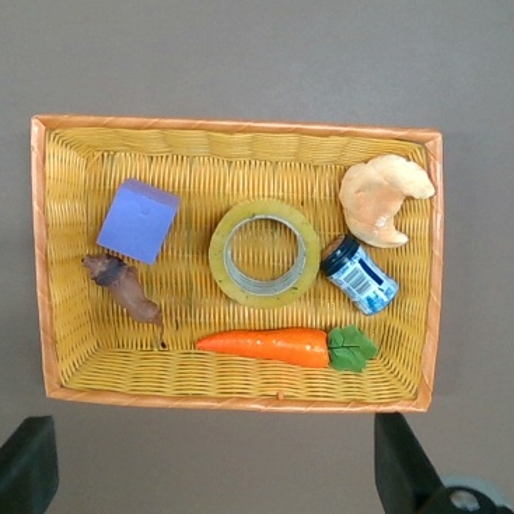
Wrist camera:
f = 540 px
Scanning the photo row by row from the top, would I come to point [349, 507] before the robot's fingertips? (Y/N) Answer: N
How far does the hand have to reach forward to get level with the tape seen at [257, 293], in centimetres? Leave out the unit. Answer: 38.4
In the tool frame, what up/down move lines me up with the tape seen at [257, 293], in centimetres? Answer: 5.5 down
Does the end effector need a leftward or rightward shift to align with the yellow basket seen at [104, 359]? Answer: left
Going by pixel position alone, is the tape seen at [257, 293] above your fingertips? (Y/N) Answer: Y
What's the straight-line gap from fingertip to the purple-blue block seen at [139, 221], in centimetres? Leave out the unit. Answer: 37.0
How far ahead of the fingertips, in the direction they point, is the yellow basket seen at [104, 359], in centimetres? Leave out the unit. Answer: 40.1
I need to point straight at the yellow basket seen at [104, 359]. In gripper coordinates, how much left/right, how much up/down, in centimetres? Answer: 14.3 left, 13.0 down
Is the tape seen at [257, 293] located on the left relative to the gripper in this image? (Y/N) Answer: N
